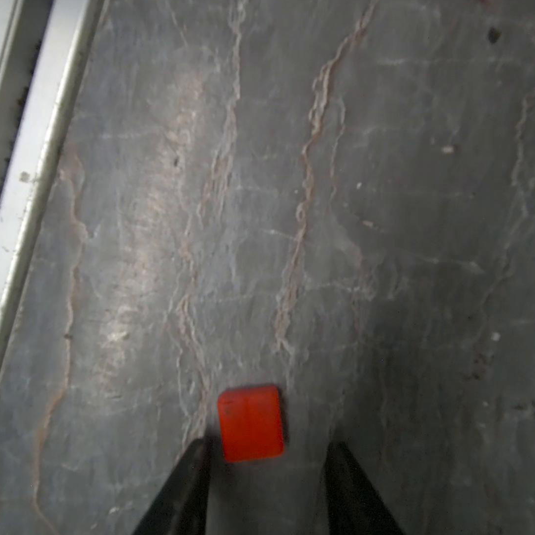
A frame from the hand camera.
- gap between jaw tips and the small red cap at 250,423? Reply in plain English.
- Distance from the claw tips to the small red cap at 250,423 is estimated at 1.3 centimetres.
